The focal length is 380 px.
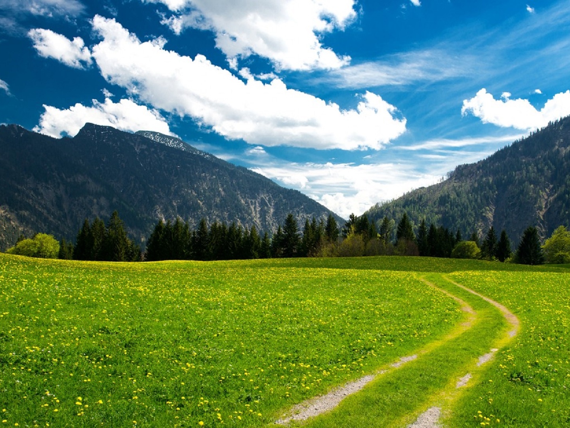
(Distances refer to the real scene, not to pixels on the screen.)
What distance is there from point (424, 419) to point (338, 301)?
21.5 metres

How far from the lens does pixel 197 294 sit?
111 feet

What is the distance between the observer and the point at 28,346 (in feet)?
56.8

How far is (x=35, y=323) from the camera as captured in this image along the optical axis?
20.6 metres

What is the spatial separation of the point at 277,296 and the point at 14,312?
20350 mm

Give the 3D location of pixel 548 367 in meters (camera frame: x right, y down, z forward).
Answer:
(13.24, 7.71, 18.78)

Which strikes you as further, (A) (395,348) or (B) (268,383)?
(A) (395,348)

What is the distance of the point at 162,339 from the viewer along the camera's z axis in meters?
20.7

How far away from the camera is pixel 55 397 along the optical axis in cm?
1344

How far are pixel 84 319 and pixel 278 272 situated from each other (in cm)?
3573

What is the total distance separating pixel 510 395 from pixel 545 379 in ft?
10.8

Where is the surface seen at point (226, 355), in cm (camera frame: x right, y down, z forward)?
(-286, 703, 1924)

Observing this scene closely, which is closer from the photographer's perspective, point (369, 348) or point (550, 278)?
point (369, 348)

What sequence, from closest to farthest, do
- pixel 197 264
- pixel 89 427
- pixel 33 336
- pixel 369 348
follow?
1. pixel 89 427
2. pixel 33 336
3. pixel 369 348
4. pixel 197 264

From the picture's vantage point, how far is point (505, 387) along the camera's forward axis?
16398mm

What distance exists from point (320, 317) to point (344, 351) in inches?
299

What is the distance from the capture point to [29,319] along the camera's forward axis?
2103 centimetres

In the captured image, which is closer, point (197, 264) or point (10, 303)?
point (10, 303)

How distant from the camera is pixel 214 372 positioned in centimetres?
1702

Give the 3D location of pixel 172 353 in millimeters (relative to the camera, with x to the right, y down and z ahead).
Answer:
(-5405, 6785, 18889)

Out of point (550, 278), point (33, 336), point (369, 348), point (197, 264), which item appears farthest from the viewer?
point (197, 264)

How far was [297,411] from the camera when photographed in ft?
46.2

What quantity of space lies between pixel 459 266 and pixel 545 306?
127 ft
